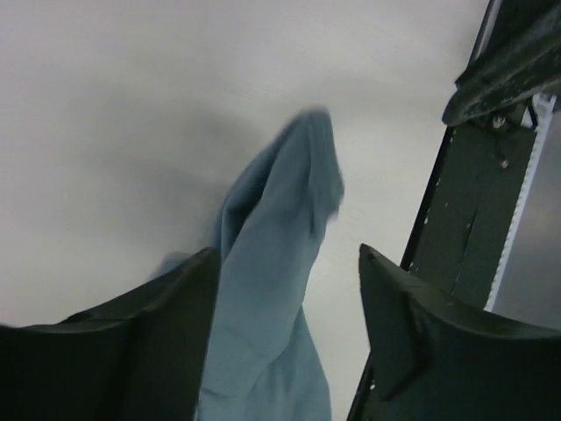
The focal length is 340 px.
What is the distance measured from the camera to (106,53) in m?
0.32

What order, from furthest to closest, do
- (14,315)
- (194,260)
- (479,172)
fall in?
(479,172)
(14,315)
(194,260)

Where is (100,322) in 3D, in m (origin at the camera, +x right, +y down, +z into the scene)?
(-0.037, 0.022, 0.068)

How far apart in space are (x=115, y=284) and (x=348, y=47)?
1.146ft

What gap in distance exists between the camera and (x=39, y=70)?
311 millimetres

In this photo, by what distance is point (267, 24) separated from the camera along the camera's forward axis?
357 mm

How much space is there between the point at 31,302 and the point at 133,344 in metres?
0.33

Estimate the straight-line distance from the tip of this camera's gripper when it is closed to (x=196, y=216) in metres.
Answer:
0.22

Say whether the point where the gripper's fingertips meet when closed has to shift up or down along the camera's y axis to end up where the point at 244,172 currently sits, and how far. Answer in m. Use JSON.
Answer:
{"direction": "up", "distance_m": 0.059}

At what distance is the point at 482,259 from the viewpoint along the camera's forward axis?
0.42 meters

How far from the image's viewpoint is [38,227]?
0.32 metres

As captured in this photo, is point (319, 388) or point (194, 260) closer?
point (194, 260)

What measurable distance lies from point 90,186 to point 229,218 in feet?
0.44

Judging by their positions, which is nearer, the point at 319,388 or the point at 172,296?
the point at 172,296

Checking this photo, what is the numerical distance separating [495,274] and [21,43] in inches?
22.32

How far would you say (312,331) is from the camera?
1.247 ft

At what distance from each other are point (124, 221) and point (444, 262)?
1.188 feet

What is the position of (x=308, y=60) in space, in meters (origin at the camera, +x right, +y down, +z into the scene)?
(0.025, -0.162, 0.368)

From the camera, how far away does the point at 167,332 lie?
8.8 centimetres

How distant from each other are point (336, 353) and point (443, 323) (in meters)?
0.35

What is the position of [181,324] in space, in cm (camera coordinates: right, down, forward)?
(-3.0, 3.3, 9.9)

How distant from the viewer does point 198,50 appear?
0.34 meters

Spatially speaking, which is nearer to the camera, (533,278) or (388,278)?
(388,278)

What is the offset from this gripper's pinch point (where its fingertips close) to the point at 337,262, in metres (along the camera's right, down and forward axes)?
(0.057, 0.039, 0.235)

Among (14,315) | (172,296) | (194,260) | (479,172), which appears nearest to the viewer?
(172,296)

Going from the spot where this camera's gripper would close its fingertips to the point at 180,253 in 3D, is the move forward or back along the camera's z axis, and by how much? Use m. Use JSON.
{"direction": "forward", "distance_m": 0.195}

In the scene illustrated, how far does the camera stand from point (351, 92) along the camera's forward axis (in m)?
0.38
